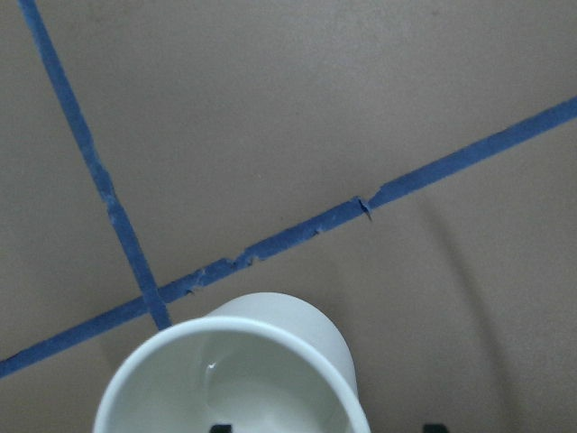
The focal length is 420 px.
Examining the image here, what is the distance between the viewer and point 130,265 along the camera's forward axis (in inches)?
9.07

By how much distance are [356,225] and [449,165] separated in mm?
56

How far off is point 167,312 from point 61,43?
0.166 metres

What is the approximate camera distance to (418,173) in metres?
0.214

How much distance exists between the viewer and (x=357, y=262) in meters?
0.216

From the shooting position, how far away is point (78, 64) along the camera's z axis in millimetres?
238

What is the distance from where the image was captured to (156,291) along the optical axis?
8.98 inches

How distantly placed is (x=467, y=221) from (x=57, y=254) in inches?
8.81

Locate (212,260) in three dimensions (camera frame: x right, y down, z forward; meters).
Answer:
(-0.042, 0.024, 0.225)

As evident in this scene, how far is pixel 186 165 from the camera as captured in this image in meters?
0.229

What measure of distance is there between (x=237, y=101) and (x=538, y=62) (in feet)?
0.510

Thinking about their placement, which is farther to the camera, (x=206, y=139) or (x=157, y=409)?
(x=206, y=139)

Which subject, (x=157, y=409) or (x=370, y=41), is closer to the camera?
(x=157, y=409)

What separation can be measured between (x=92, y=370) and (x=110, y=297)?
0.137 ft

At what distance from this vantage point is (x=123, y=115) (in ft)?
0.767

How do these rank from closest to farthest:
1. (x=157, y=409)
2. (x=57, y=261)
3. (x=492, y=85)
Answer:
(x=157, y=409) → (x=492, y=85) → (x=57, y=261)

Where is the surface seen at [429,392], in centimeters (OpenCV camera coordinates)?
(7.0, 8.9, 21.0)

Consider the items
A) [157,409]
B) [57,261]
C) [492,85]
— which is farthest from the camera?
[57,261]

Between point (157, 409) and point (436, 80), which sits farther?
point (436, 80)

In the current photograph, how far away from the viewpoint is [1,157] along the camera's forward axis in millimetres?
242

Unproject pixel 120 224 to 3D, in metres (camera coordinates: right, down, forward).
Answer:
(-0.094, 0.005, 0.232)

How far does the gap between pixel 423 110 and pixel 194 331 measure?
0.508 feet

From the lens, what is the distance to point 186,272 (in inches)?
8.93
